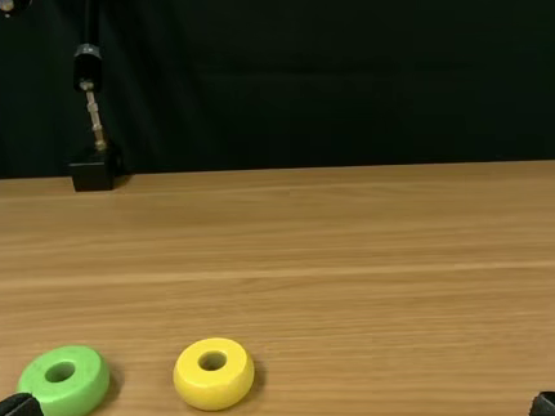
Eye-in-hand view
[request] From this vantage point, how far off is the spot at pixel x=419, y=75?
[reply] Roughly 687mm from the viewpoint.
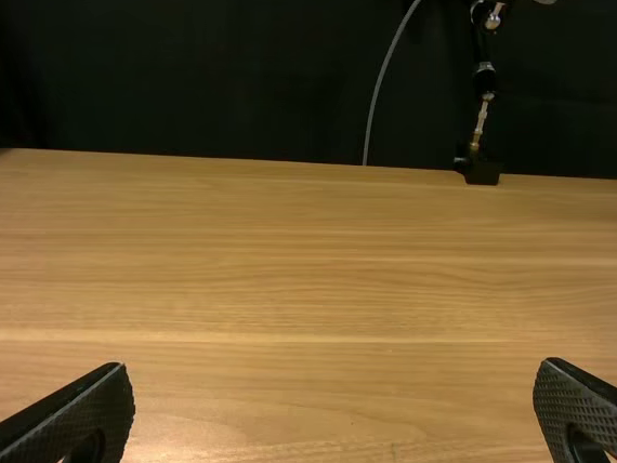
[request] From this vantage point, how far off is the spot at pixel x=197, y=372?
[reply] Roughly 277mm from the viewpoint.
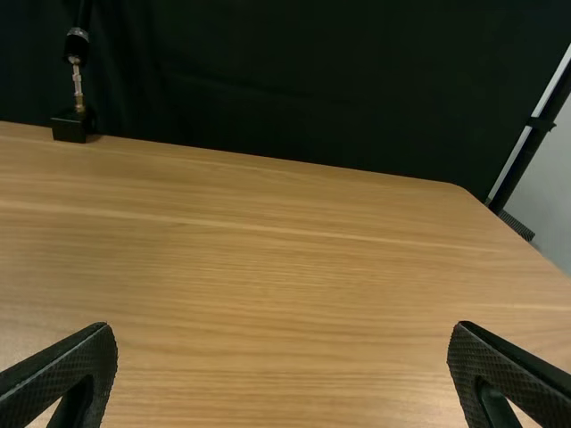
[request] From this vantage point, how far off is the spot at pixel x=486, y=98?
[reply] Roughly 714mm from the viewpoint.
